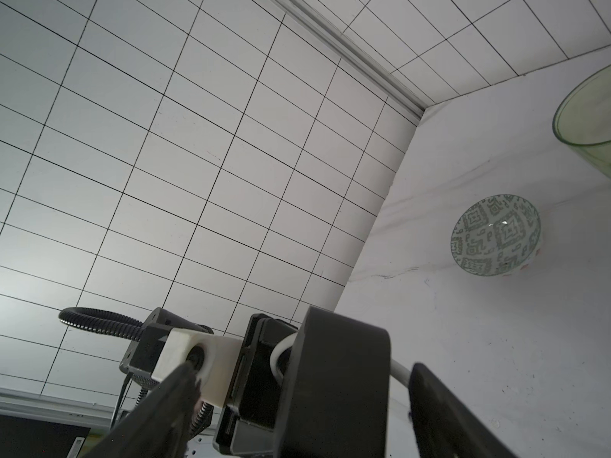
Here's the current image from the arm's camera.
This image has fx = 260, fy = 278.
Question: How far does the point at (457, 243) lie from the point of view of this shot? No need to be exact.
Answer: About 42 centimeters.

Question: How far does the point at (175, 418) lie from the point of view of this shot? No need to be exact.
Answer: About 8 centimeters.

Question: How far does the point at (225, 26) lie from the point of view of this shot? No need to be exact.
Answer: About 58 centimeters.

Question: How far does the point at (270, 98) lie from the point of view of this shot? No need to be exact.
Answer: About 63 centimeters.

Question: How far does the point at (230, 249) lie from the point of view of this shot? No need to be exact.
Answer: About 66 centimeters.

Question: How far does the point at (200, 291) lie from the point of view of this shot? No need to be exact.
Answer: About 66 centimeters.

